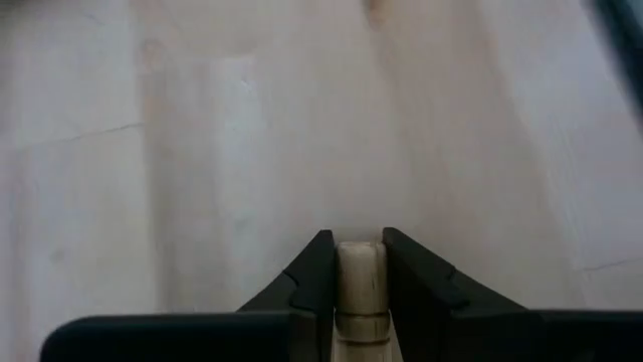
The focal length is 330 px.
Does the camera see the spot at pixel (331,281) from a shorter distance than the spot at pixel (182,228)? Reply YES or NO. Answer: YES.
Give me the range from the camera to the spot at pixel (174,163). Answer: About 11 cm.
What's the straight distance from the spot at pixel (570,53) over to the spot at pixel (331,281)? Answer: About 12 cm.
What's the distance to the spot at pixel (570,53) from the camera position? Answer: About 12 cm.
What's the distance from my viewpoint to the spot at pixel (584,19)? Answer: About 12 cm.
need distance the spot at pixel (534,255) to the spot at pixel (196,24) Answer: About 14 cm.
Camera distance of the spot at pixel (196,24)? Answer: About 12 cm.
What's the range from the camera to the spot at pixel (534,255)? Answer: About 10 cm.
